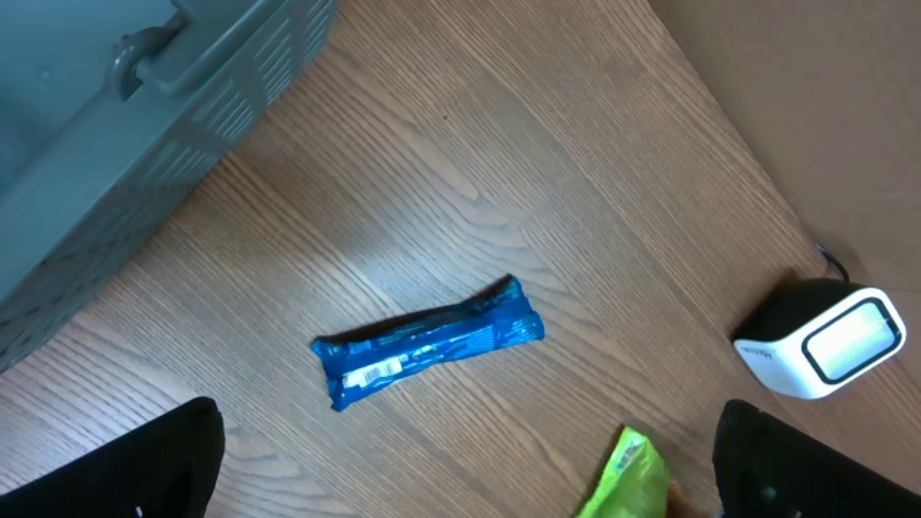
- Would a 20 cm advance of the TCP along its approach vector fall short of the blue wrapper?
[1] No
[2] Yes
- 2
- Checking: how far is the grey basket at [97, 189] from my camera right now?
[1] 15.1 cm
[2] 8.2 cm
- 1
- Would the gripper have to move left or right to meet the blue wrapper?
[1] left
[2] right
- 1
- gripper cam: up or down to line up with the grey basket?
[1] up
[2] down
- 1
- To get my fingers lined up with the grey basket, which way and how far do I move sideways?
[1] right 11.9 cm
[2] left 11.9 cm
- 2
